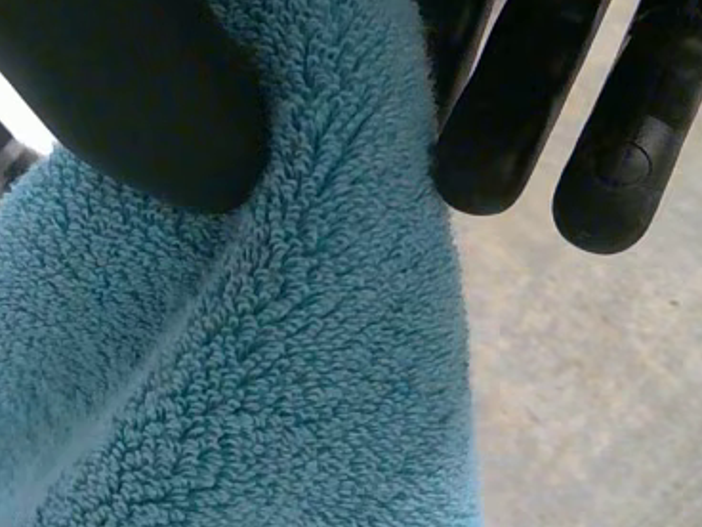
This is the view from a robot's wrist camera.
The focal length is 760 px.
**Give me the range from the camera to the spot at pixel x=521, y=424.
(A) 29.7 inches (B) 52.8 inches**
A

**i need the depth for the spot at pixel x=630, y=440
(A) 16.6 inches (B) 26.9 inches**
B

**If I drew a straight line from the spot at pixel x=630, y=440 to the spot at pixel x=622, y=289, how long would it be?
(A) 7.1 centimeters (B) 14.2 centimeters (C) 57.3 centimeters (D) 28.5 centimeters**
B

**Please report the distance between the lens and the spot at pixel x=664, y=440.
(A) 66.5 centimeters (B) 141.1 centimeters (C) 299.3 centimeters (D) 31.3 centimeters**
A

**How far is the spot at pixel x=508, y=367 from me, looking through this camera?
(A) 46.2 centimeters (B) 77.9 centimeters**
B

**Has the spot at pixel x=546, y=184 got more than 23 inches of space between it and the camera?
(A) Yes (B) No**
A

